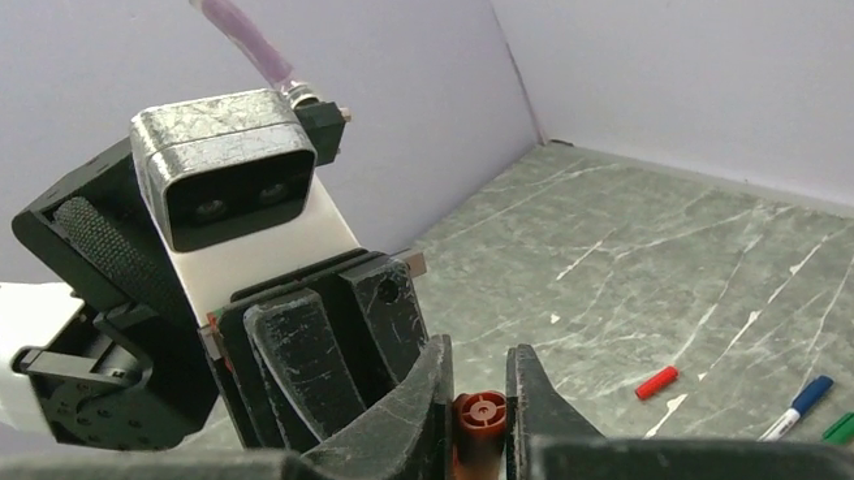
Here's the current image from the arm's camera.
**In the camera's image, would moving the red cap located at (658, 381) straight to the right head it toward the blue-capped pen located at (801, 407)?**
yes

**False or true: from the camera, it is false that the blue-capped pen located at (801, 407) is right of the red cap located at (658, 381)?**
false

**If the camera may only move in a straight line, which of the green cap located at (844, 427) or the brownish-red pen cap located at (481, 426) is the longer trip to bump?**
the green cap

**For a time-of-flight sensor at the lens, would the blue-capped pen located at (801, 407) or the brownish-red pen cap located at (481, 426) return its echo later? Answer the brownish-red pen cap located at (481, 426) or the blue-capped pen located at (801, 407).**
the blue-capped pen

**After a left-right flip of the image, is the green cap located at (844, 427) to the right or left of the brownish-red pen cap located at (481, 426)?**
left

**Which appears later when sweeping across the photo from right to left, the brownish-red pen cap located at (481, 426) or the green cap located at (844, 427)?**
the brownish-red pen cap

